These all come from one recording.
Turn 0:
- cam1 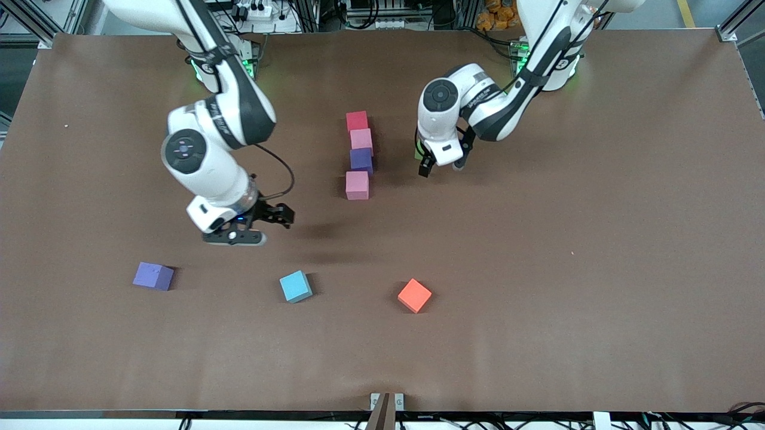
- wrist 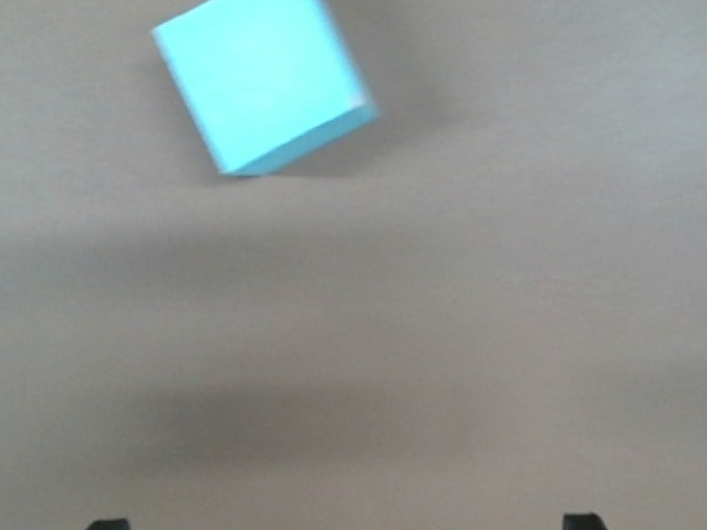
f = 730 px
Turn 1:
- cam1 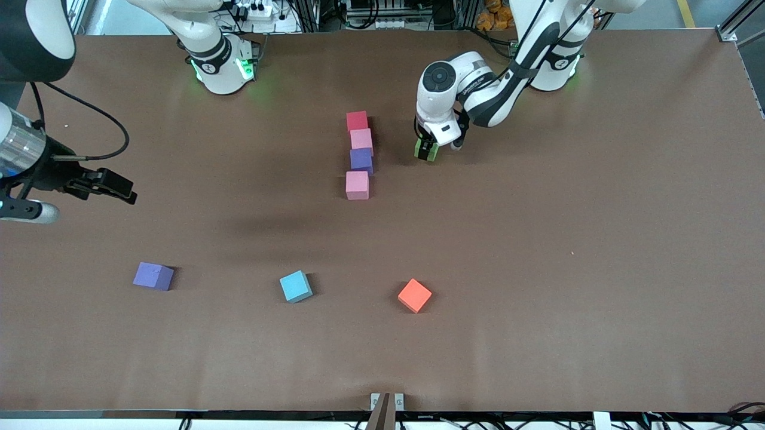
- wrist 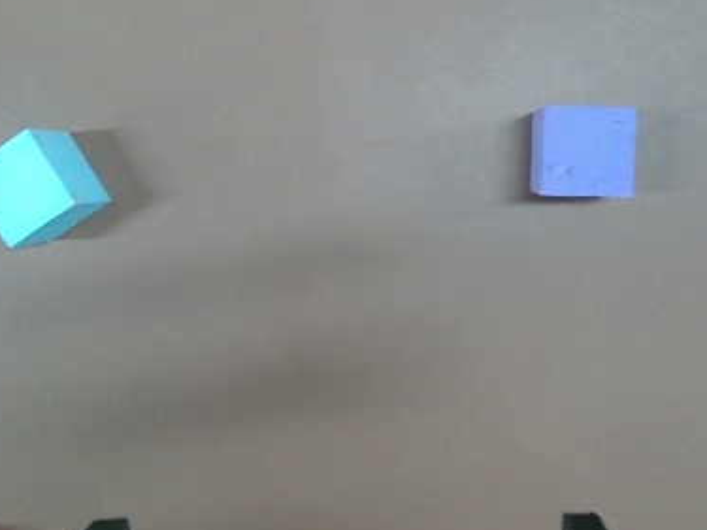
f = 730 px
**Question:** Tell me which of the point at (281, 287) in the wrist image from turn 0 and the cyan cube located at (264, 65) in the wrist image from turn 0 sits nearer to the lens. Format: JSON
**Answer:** {"estimate": "cyan cube located at (264, 65) in the wrist image from turn 0"}

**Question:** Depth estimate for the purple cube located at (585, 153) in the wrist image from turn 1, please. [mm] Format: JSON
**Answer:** {"estimate_mm": 473}

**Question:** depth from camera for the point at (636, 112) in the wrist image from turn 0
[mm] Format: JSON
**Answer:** {"estimate_mm": 318}

